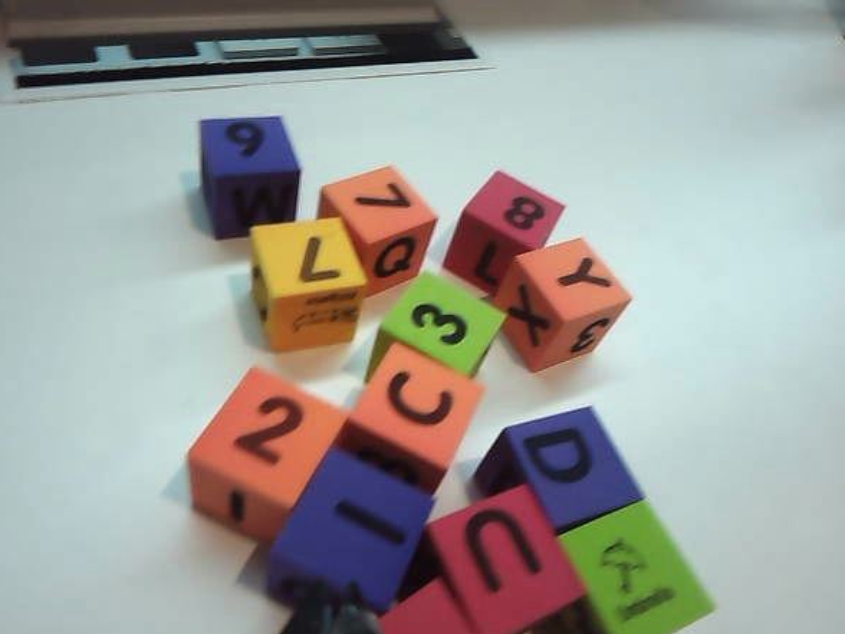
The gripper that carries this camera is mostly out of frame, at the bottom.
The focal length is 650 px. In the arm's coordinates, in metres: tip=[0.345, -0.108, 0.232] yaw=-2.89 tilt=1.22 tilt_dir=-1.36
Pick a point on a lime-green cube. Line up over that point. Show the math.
Lime-green cube: at (437, 319)
Spot straight below the gripper: below the picture
Error right in the picture ≈ 0.045 m
Error up in the picture ≈ 0.197 m
Picture right, in the arm's axes = (cos(yaw), sin(yaw)) = (cos(-2.89), sin(-2.89)) = (-0.969, -0.249)
Picture up, in the arm's axes = (-sin(yaw), cos(yaw)) = (0.249, -0.969)
Move = error right × picture right + error up × picture up = 0.045 × (-0.969, -0.249) + 0.197 × (0.249, -0.969) = (0.005, -0.202) m
Target = tip + move = (0.345, -0.108) + (0.005, -0.202) = (0.350, -0.310) m
Length of the move = √(0.005² + (-0.202)²) = 0.202 m
Lined up before the move (within 0.02 m)? 0.202 ≥ 0.02, so no
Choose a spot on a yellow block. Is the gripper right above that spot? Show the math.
Yellow block: at (306, 272)
Spot straight below the gripper: below the picture
Error right in the picture ≈ -0.023 m
Error up in the picture ≈ 0.215 m
Picture right, in the arm's axes = (cos(yaw), sin(yaw)) = (cos(-2.89), sin(-2.89)) = (-0.969, -0.249)
Picture up, in the arm's axes = (-sin(yaw), cos(yaw)) = (0.249, -0.969)
Move = error right × picture right + error up × picture up = -0.023 × (-0.969, -0.249) + 0.215 × (0.249, -0.969) = (0.076, -0.203) m
Target = tip + move = (0.345, -0.108) + (0.076, -0.203) = (0.421, -0.311) m
Length of the move = √(0.076² + (-0.203)²) = 0.217 m
Lined up (within 0.02 m)? 0.217 ≥ 0.02, so no
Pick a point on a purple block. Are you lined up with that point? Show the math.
Purple block: at (562, 453)
Spot straight below the gripper: below the picture
Error right in the picture ≈ 0.104 m
Error up in the picture ≈ 0.129 m
Picture right, in the arm's axes = (cos(yaw), sin(yaw)) = (cos(-2.89), sin(-2.89)) = (-0.969, -0.249)
Picture up, in the arm's axes = (-sin(yaw), cos(yaw)) = (0.249, -0.969)
Move = error right × picture right + error up × picture up = 0.104 × (-0.969, -0.249) + 0.129 × (0.249, -0.969) = (-0.069, -0.151) m
Target = tip + move = (0.345, -0.108) + (-0.069, -0.151) = (0.276, -0.259) m
Length of the move = √((-0.069)² + (-0.151)²) = 0.166 m
Lined up (within 0.02 m)? 0.166 ≥ 0.02, so no
